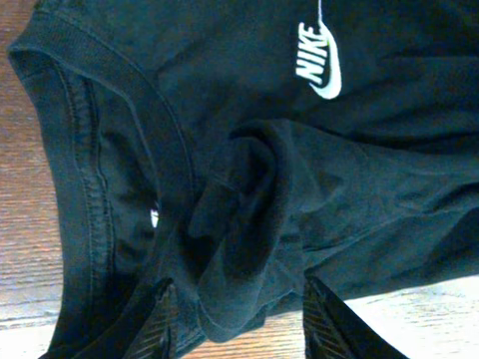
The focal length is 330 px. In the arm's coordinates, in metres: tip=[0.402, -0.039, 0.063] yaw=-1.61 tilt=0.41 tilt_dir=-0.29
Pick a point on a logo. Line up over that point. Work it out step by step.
Logo: at (317, 54)
Going straight down, the gripper lands at: (228, 252)
Gap right in the picture ≈ 0.045 m
Gap up in the picture ≈ 0.094 m
Picture right, in the arm's axes = (cos(yaw), sin(yaw)) = (cos(-1.61), sin(-1.61)) = (-0.039, -0.999)
Picture up, in the arm's axes = (-sin(yaw), cos(yaw)) = (0.999, -0.039)
Move = gap right · picture right + gap up · picture up = 0.045 · (-0.039, -0.999) + 0.094 · (0.999, -0.039) = (0.092, -0.049) m
New position = tip + move = (0.402, -0.039) + (0.092, -0.049) = (0.494, -0.088) m
Distance to move = √(0.092² + (-0.049)²) = 0.104 m
Already lined up (within 0.02 m)? 0.104 ≥ 0.02, so no
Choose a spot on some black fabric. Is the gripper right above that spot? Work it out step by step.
Black fabric: at (379, 187)
Going straight down, the gripper lands at: (228, 252)
Gap right in the picture ≈ 0.080 m
Gap up in the picture ≈ 0.026 m
Picture right, in the arm's axes = (cos(yaw), sin(yaw)) = (cos(-1.61), sin(-1.61)) = (-0.039, -0.999)
Picture up, in the arm's axes = (-sin(yaw), cos(yaw)) = (0.999, -0.039)
Move = gap right · picture right + gap up · picture up = 0.080 · (-0.039, -0.999) + 0.026 · (0.999, -0.039) = (0.023, -0.081) m
New position = tip + move = (0.402, -0.039) + (0.023, -0.081) = (0.425, -0.120) m
Distance to move = √(0.023² + (-0.081)²) = 0.084 m
Lined up (within 0.02 m)? 0.084 ≥ 0.02, so no
